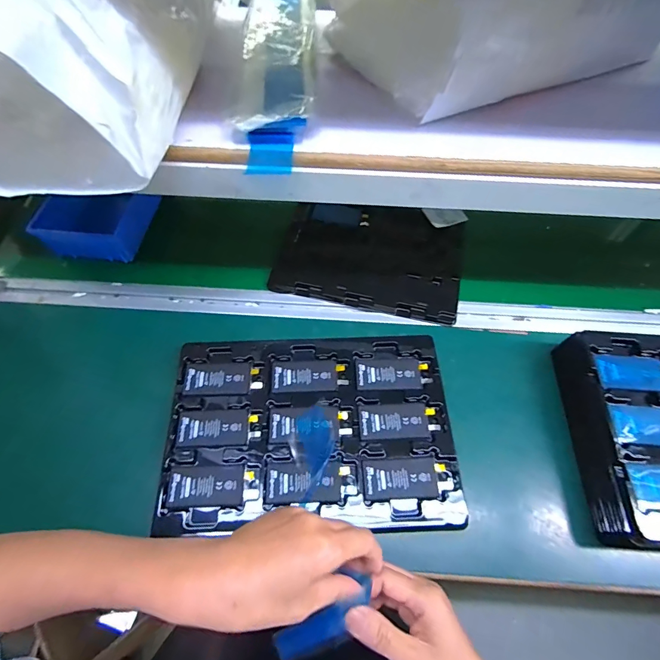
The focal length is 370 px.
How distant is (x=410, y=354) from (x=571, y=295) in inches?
11.89

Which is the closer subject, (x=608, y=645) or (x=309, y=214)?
(x=309, y=214)

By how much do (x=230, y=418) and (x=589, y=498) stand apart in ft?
1.370

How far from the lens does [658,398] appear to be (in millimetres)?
423

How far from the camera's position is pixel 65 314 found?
2.312 ft

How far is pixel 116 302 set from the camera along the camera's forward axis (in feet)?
1.818

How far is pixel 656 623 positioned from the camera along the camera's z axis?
110.8 cm

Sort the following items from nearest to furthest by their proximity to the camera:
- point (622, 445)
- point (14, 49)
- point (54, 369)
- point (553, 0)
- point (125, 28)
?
point (14, 49)
point (125, 28)
point (553, 0)
point (622, 445)
point (54, 369)

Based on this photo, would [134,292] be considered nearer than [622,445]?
No

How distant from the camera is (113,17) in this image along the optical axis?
0.263m

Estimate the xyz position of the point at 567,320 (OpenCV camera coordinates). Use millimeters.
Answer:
(341, -14, 535)

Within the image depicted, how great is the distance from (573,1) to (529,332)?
1.188 ft

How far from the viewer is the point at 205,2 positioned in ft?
1.263

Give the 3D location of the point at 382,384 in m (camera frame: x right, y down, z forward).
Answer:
(0.067, 0.069, 0.473)

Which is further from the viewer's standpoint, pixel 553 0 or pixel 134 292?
pixel 134 292

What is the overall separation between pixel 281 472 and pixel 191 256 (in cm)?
48.4

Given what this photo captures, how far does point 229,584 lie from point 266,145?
358 millimetres

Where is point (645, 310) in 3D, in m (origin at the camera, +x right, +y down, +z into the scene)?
(0.459, -0.029, 0.542)

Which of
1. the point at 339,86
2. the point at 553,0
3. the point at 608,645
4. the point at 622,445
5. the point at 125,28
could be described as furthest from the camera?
the point at 608,645

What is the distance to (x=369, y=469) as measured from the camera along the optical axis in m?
0.423

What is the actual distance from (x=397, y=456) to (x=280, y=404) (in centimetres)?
15.1

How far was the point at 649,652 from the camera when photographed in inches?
45.19

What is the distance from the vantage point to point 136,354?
0.854m
